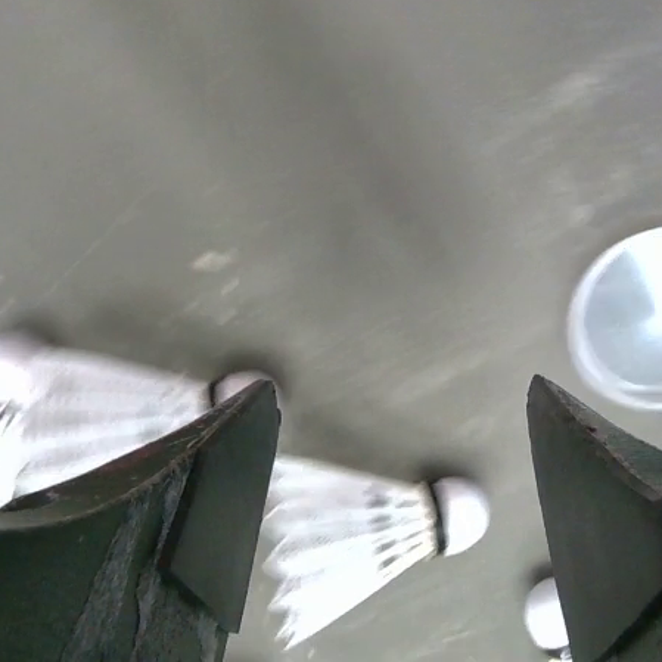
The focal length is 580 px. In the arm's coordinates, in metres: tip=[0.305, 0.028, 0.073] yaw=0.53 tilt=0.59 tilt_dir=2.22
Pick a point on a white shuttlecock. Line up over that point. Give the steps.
White shuttlecock: at (345, 528)
Spot straight below the gripper: (419, 320)
Gap right in the image ≈ -0.022 m
Gap up in the image ≈ -0.065 m
Image right, in the arm's axes = (cos(yaw), sin(yaw)) = (cos(0.53), sin(0.53)) = (0.863, 0.506)
Image up, in the arm's axes = (-sin(yaw), cos(yaw)) = (-0.506, 0.863)
Move = gap right · image right + gap up · image up = -0.022 · (0.863, 0.506) + (-0.065) · (-0.506, 0.863) = (0.014, -0.067) m
Goal = tip + move = (0.305, 0.028) + (0.014, -0.067) = (0.319, -0.039) m
Distance to move = √(0.014² + (-0.067)²) = 0.068 m
Lined up before moving (within 0.02 m)? 0.068 ≥ 0.02, so no
